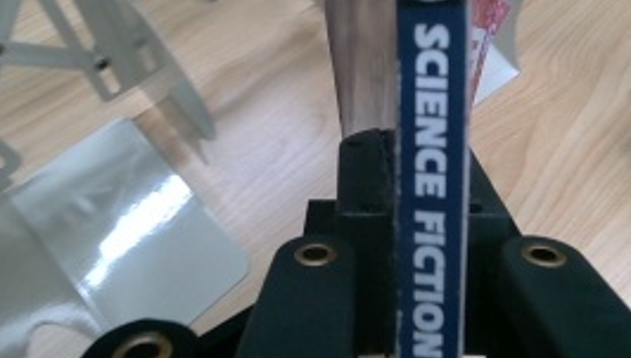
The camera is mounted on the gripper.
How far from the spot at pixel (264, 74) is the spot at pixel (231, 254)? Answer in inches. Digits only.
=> 5.0
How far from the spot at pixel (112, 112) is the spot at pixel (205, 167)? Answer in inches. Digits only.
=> 2.9
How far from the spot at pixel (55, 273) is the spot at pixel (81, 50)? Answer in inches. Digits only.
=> 4.9
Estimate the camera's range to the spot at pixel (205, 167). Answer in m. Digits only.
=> 0.336
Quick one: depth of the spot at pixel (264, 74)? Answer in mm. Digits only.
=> 361
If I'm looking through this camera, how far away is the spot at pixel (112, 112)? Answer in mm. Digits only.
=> 346
